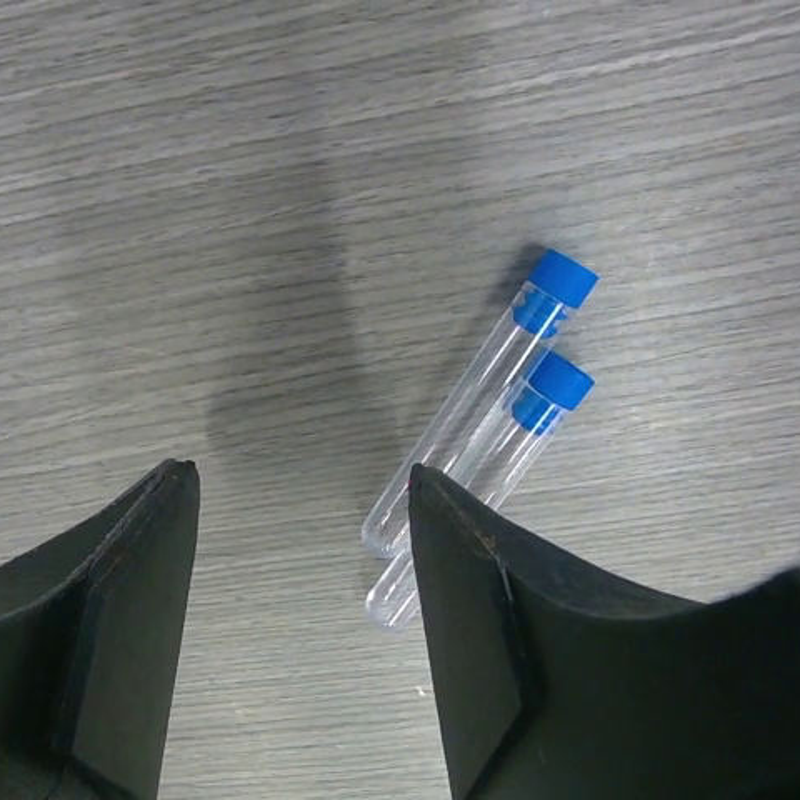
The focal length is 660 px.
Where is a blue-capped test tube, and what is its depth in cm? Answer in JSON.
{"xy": [557, 287], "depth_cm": 13.8}
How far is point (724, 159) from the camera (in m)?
0.136
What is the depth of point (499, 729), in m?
0.083
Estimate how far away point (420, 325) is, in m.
0.153
